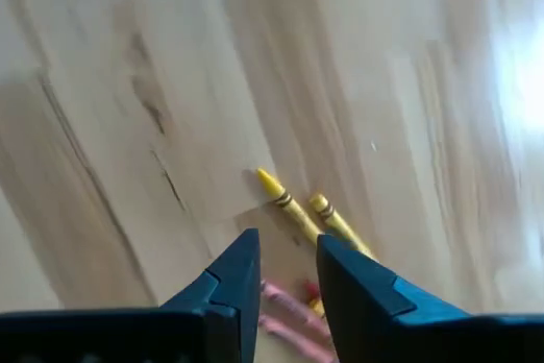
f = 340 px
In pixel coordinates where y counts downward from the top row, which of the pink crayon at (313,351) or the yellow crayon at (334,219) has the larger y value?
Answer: the pink crayon
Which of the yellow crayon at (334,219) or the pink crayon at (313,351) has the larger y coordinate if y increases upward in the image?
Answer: the yellow crayon
